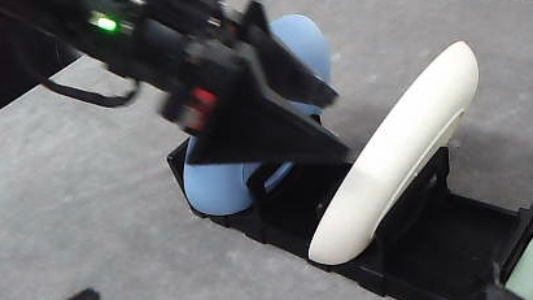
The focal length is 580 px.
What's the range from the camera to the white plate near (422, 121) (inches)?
14.1 in
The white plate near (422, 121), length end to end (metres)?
0.174 m
